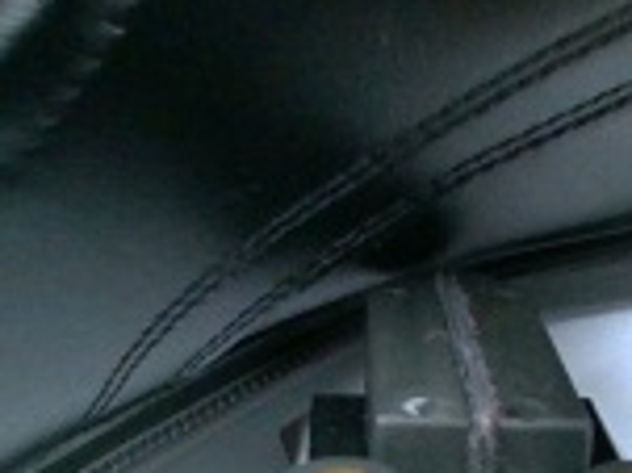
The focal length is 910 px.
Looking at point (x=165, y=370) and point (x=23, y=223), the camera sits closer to point (x=23, y=223).
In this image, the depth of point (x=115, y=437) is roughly 0.119 m.
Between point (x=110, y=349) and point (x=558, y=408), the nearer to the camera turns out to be point (x=558, y=408).
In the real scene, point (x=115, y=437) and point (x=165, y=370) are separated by 0.012 m, point to point.
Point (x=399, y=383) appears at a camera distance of 0.083 m.
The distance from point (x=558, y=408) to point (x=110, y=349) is 0.054 m.
